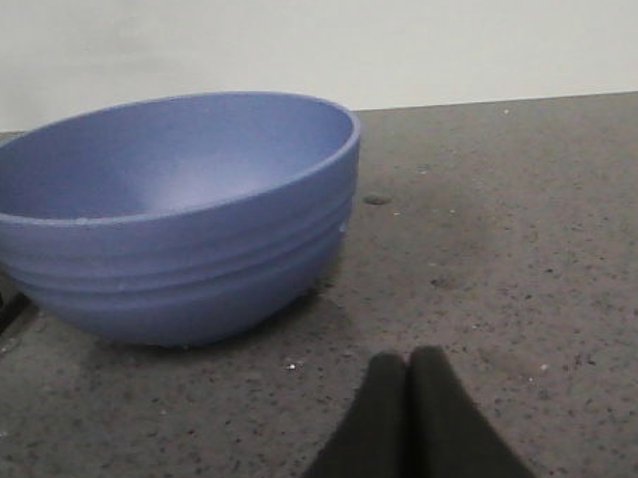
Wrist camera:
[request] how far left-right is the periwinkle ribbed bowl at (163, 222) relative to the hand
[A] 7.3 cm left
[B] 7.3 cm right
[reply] A
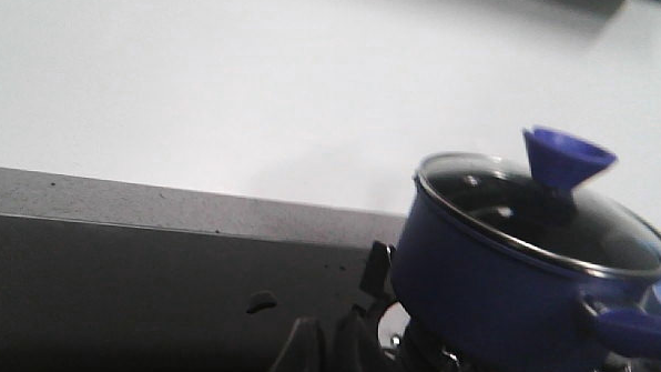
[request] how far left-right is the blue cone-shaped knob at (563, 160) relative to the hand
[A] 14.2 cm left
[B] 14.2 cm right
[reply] B
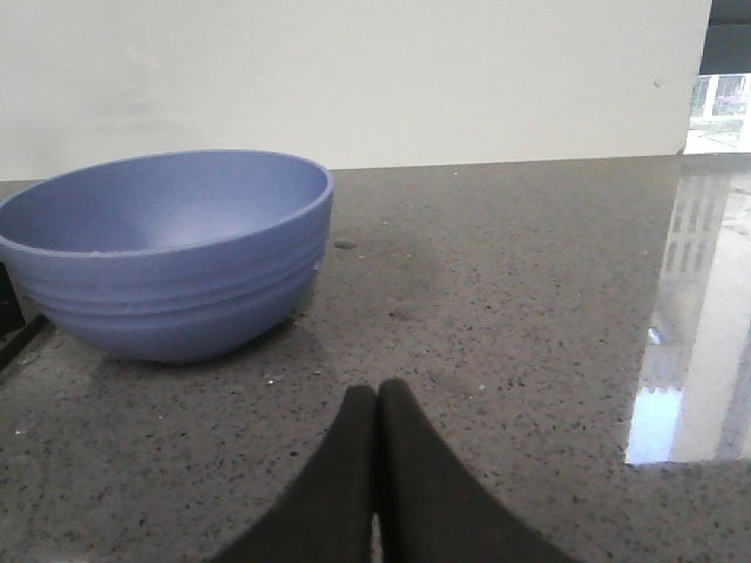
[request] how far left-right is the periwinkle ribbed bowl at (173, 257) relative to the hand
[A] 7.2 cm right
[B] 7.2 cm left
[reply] B
